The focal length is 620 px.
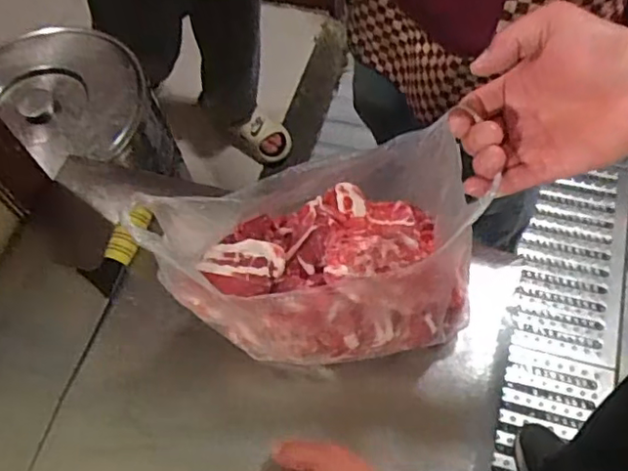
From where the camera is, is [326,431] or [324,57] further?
[324,57]

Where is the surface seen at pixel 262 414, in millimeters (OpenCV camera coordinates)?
(-53, 183, 631)

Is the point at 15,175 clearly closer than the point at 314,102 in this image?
Yes

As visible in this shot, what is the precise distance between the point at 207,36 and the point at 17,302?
836 millimetres

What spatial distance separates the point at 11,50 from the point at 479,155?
96.8 cm

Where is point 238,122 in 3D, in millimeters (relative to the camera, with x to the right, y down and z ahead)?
(-196, -295, 1624)

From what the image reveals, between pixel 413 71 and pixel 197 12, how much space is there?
57.2 cm

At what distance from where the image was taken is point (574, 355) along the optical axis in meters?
1.359

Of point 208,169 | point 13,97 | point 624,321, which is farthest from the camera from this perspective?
point 208,169

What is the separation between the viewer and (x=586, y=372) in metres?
1.340

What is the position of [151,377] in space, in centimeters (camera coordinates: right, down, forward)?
(-16.9, 14.8, 65.1)

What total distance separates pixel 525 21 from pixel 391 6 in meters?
0.548

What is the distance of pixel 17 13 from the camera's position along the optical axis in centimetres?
186.1

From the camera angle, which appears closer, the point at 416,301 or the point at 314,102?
the point at 416,301

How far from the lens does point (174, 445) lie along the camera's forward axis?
61.5 cm

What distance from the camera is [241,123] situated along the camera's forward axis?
5.315 feet

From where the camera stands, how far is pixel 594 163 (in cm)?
42.1

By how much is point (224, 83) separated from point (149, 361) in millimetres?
1005

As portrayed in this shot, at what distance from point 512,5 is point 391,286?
40.9 cm

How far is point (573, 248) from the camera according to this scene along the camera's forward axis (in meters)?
1.505

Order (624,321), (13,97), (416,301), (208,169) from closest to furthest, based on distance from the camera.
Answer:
(416,301), (13,97), (624,321), (208,169)

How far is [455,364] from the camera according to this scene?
632 millimetres

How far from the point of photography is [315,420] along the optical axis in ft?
2.042
